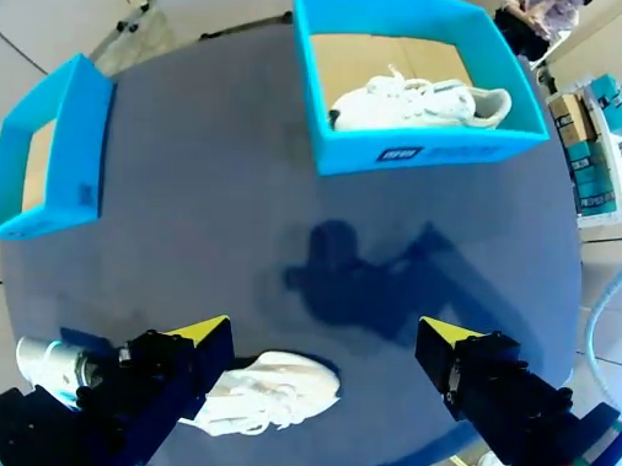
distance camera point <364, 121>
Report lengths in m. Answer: 0.315 metres.
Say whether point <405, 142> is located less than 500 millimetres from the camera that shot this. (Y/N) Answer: Y.
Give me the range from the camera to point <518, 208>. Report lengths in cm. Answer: 39.2 centimetres.
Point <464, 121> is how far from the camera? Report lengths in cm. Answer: 29.3 centimetres.
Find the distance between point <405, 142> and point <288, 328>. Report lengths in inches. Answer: 11.7 inches.
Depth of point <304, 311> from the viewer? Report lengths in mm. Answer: 366 millimetres.
